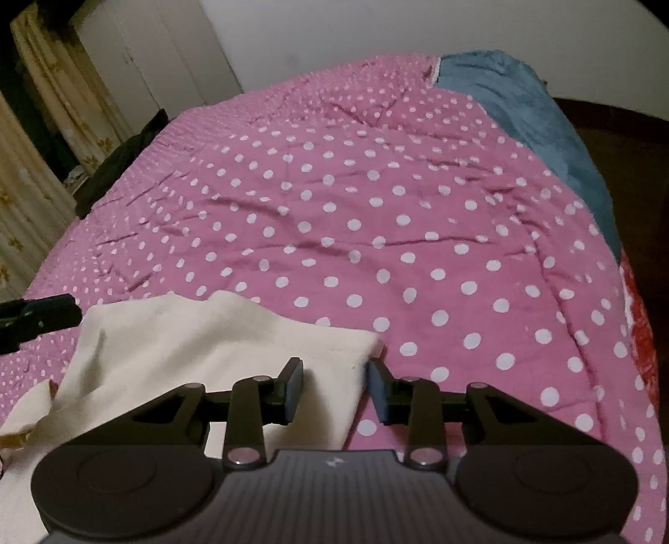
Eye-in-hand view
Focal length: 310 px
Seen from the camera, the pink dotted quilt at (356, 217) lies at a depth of 22.6 cm.
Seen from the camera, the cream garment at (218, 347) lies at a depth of 19.1 cm.
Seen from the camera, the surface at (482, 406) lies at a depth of 7.4 cm.
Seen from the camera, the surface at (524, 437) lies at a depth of 5.6 cm.
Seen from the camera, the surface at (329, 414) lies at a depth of 14.9 cm.
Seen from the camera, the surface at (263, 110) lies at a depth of 68.7 cm.
